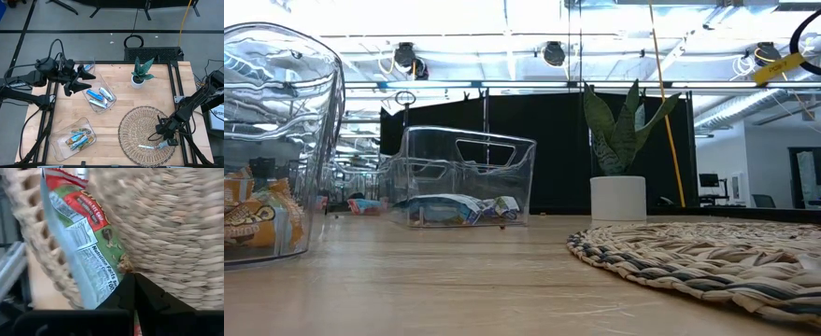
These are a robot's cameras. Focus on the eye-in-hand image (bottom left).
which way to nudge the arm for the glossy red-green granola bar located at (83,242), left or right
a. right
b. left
b. left
